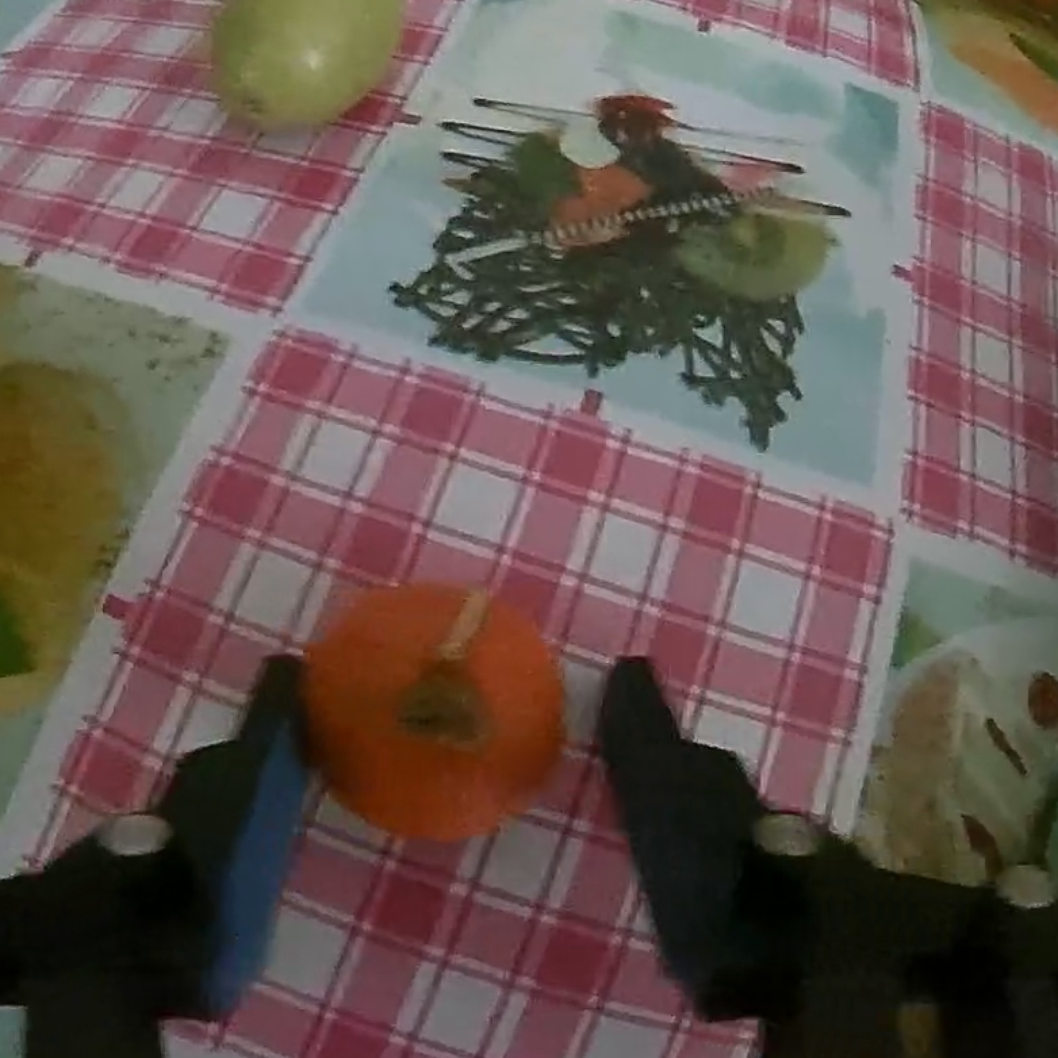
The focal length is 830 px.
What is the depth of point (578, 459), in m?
0.15
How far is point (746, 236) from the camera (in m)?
0.17
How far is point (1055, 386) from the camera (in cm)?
15.4
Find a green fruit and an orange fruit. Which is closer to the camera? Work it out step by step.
Green fruit: pixel (307, 29), depth ≈ 15.7 cm
Orange fruit: pixel (436, 694), depth ≈ 10.2 cm
Compare the depths: 10.2 < 15.7
Answer: orange fruit
